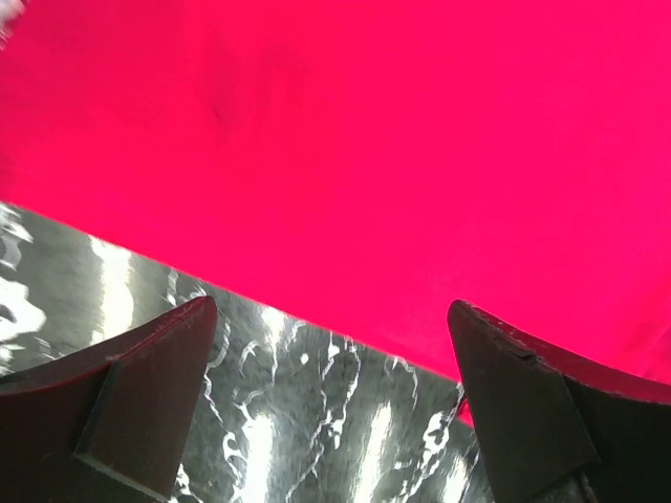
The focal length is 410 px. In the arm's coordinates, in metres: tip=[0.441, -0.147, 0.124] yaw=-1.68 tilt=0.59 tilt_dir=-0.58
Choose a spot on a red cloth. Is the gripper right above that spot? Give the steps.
Red cloth: at (360, 165)
Spot straight below the gripper: (281, 228)
Offset right in the picture ≈ 0.048 m
Offset up in the picture ≈ 0.037 m
Picture right, in the arm's axes = (cos(yaw), sin(yaw)) = (cos(-1.68), sin(-1.68)) = (-0.109, -0.994)
Picture up, in the arm's axes = (-sin(yaw), cos(yaw)) = (0.994, -0.109)
Move = offset right · picture right + offset up · picture up = 0.048 · (-0.109, -0.994) + 0.037 · (0.994, -0.109) = (0.032, -0.052) m
Goal = tip + move = (0.441, -0.147) + (0.032, -0.052) = (0.473, -0.199) m
Length of the move = √(0.032² + (-0.052)²) = 0.061 m
Lined up (within 0.02 m)? 0.061 ≥ 0.02, so no
